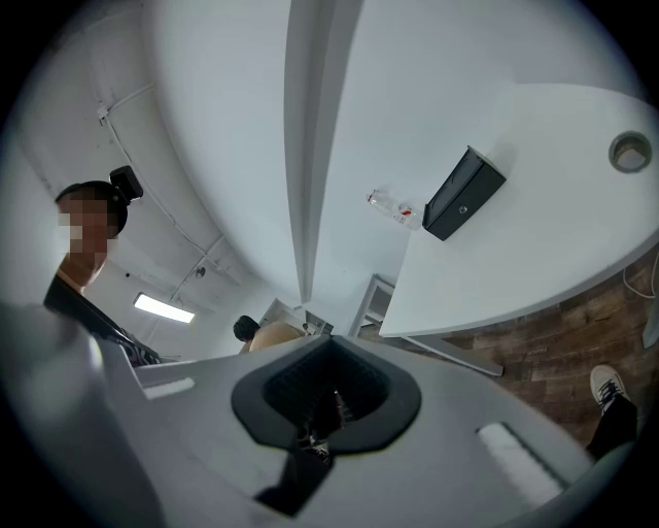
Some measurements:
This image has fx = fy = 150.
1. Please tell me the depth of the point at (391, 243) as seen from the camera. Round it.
Depth: 94 centimetres.
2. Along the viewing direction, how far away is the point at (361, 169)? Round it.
I'd say 67 centimetres.
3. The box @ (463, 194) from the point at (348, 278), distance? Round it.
Straight line: 134 centimetres.
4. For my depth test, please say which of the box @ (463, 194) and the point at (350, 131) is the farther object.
I think the point at (350, 131).
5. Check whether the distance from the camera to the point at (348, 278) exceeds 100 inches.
no
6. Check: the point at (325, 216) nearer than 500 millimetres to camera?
no
